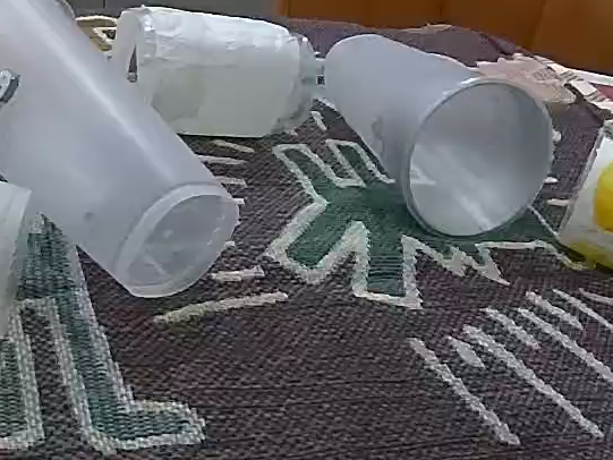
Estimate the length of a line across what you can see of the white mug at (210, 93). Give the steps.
Actual size ≈ 6.5 cm
Endpoints: (205, 136), (221, 16)
Size in pixels = √((221 − 205)² + (136 − 16)²) = 121 px
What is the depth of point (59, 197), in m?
0.32
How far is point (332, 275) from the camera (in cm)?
36.3
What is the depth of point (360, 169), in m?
0.45
